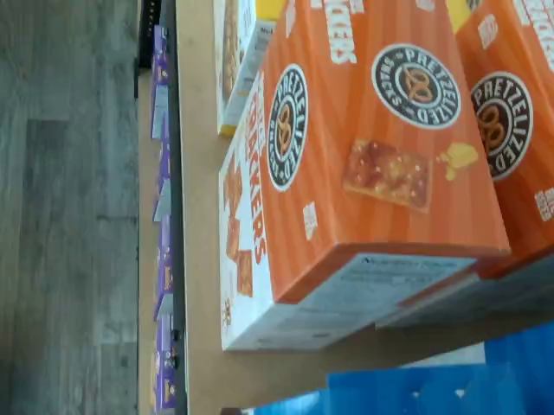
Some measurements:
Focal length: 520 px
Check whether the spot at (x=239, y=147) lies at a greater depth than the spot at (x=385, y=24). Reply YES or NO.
YES.
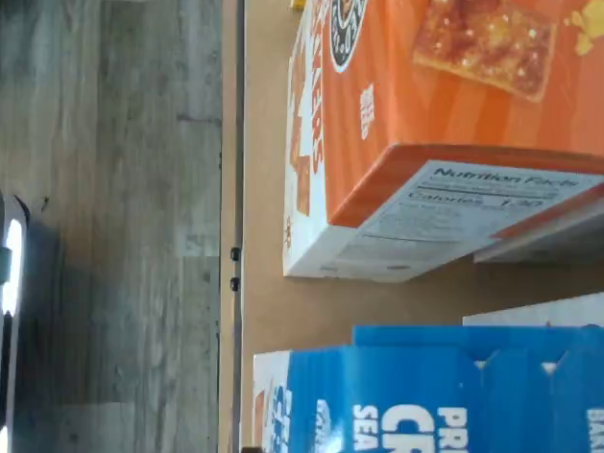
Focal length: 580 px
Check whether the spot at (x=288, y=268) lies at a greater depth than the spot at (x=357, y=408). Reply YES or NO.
YES.
